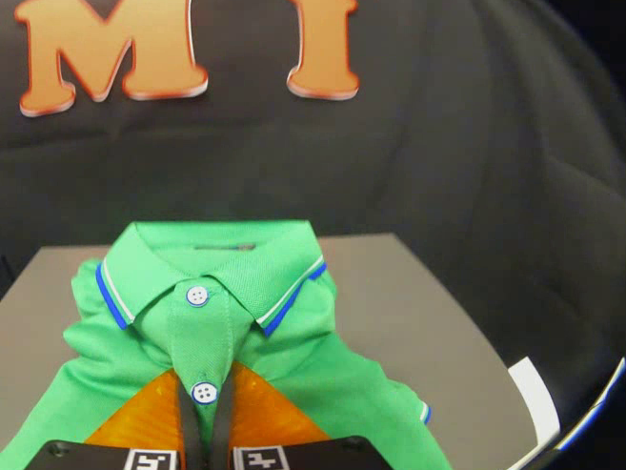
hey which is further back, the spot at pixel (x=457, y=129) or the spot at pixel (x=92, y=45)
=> the spot at pixel (x=457, y=129)
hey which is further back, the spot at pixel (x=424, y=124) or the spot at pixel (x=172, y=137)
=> the spot at pixel (x=424, y=124)
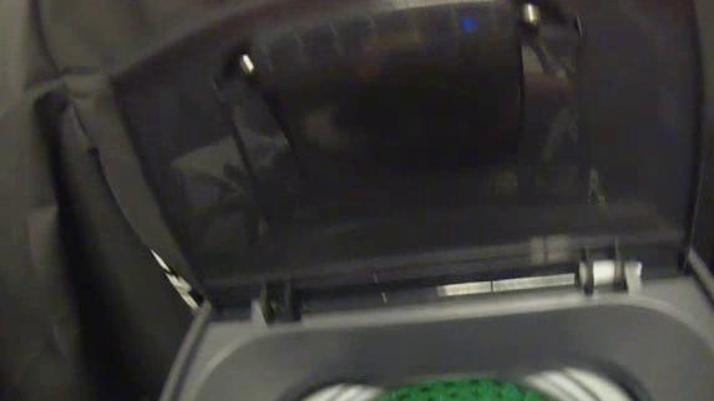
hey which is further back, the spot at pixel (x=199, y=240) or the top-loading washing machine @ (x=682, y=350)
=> the spot at pixel (x=199, y=240)
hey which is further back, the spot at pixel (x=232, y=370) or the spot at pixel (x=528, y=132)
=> the spot at pixel (x=232, y=370)
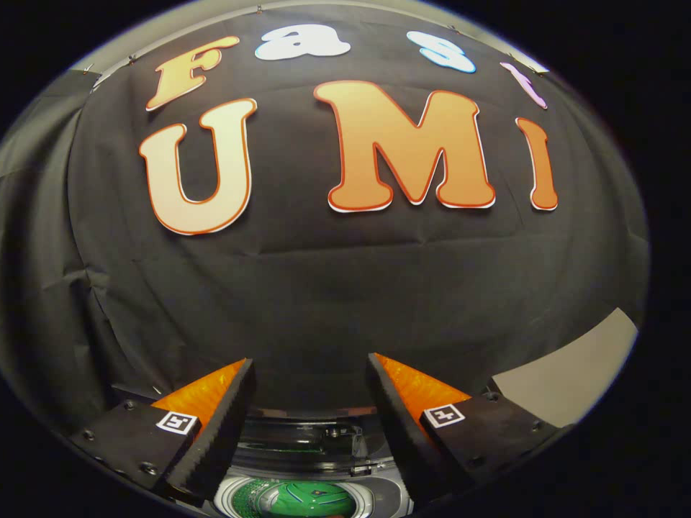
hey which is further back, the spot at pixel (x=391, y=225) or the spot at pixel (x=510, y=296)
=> the spot at pixel (x=510, y=296)
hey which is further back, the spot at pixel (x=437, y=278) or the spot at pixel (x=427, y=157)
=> the spot at pixel (x=437, y=278)
